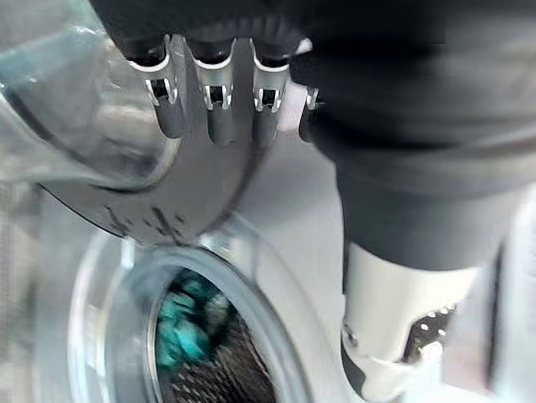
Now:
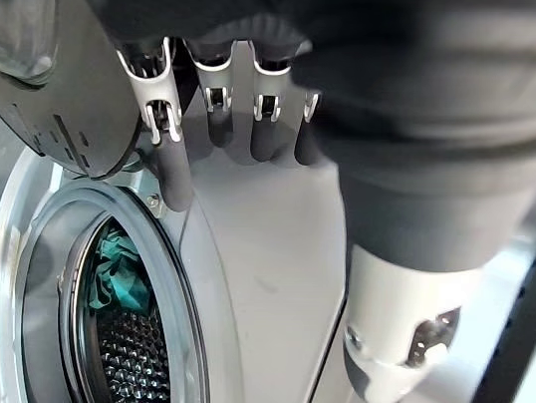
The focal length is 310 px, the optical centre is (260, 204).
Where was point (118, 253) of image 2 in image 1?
[178, 310]
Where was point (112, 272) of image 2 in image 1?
[176, 327]
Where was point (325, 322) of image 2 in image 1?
hidden
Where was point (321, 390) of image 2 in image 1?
hidden
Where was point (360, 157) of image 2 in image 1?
on the gripper
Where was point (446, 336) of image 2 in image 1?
on the gripper
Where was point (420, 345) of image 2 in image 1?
on the gripper
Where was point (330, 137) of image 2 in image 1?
on the gripper
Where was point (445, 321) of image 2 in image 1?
on the gripper
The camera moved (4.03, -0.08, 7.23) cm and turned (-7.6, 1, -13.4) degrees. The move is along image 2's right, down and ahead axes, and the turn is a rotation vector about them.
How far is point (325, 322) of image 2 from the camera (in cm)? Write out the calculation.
Match in image 1: hidden, so can't triangulate
Depth by eye ≈ 16.1 cm
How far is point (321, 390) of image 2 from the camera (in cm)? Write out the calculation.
Match in image 1: hidden, so can't triangulate
Depth by eye ≈ 16.0 cm
